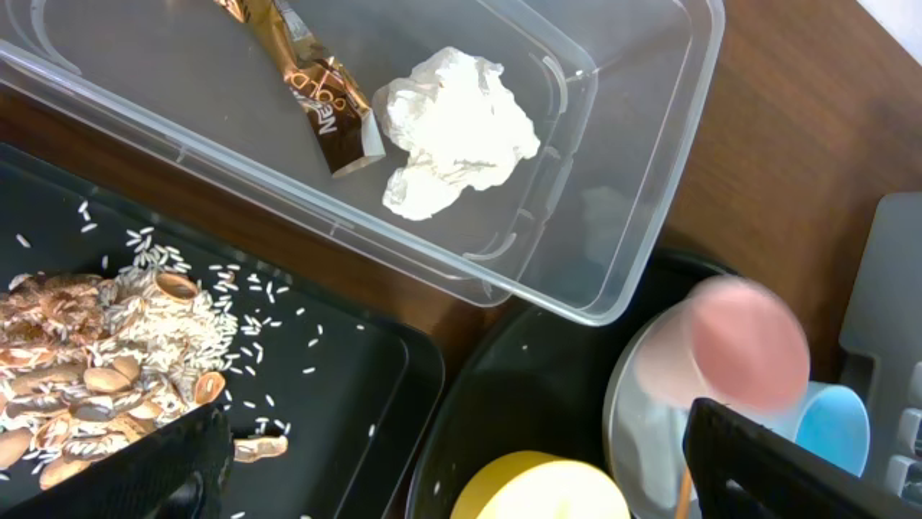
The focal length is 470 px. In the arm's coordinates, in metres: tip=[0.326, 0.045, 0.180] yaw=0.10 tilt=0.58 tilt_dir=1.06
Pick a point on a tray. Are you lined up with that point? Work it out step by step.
Tray: pixel (356, 405)
Going straight down, the gripper lands at: (345, 320)
Error right in the image ~ 0.007 m
Error up in the image ~ -0.051 m
Image right, in the arm's axes = (cos(yaw), sin(yaw)) = (cos(0.10), sin(0.10)) = (0.995, 0.100)
Image up, in the arm's axes = (-sin(yaw), cos(yaw)) = (-0.100, 0.995)
Move = error right * image right + error up * image up = 0.007 * (0.995, 0.100) + (-0.051) * (-0.100, 0.995) = (0.012, -0.050) m
New position = tip + move = (0.326, 0.045) + (0.012, -0.050) = (0.338, -0.005) m
Distance to move = sqrt(0.012**2 + (-0.050)**2) = 0.051 m
Lined up (within 0.02 m)? 0.051 >= 0.02, so no
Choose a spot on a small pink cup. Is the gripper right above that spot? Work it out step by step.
Small pink cup: pixel (722, 348)
Going straight down, the gripper lands at: (345, 320)
Error right in the image ~ 0.218 m
Error up in the image ~ -0.017 m
Image right, in the arm's axes = (cos(yaw), sin(yaw)) = (cos(0.10), sin(0.10)) = (0.995, 0.100)
Image up, in the arm's axes = (-sin(yaw), cos(yaw)) = (-0.100, 0.995)
Move = error right * image right + error up * image up = 0.218 * (0.995, 0.100) + (-0.017) * (-0.100, 0.995) = (0.219, 0.005) m
New position = tip + move = (0.326, 0.045) + (0.219, 0.005) = (0.545, 0.050) m
Distance to move = sqrt(0.219**2 + 0.005**2) = 0.219 m
Lined up (within 0.02 m)? 0.219 >= 0.02, so no
